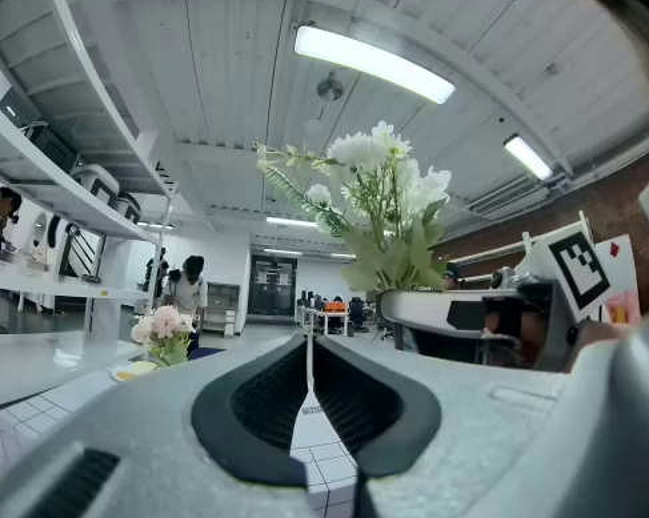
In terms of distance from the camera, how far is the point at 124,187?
120.4 cm

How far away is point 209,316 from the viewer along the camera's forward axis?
4.507 m

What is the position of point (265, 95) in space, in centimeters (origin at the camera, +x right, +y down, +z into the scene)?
(-54.6, -157.2, 150.8)

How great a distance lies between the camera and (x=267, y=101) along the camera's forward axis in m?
1.590

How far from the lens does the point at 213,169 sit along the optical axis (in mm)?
2607

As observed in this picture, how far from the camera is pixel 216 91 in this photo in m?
1.384

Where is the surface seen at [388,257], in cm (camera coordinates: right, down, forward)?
(5.8, -0.1, 17.9)

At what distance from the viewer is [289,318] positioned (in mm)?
5196

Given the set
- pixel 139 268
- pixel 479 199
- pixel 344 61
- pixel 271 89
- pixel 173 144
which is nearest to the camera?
pixel 344 61

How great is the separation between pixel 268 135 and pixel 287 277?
3731 millimetres

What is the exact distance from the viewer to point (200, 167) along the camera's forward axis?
2512mm

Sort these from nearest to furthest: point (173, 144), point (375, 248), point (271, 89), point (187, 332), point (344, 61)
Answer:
point (375, 248), point (187, 332), point (344, 61), point (271, 89), point (173, 144)

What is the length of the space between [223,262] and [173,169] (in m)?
2.849

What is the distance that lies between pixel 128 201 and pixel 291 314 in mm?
4593

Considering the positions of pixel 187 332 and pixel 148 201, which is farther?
pixel 148 201

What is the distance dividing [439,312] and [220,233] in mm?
5264

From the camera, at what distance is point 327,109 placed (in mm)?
1713

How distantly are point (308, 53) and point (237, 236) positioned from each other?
4463 millimetres

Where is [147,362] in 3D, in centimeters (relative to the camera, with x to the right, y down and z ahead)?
(-67.0, 42.6, 57.5)

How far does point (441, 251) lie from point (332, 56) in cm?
526.4

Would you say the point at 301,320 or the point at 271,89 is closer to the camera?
the point at 271,89

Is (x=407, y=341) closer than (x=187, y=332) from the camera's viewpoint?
Yes

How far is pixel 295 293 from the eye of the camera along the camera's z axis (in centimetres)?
522.0
